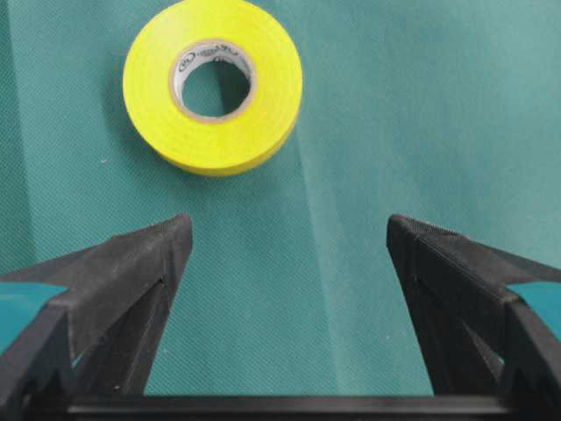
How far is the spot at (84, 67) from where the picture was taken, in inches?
9.9 inches from the camera.

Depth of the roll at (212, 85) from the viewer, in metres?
The camera is 0.250 metres from the roll at (212, 85).

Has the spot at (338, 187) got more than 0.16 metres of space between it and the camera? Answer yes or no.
yes

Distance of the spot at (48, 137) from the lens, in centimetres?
The depth is 24.6 centimetres.

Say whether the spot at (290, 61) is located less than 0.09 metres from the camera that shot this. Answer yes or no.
no

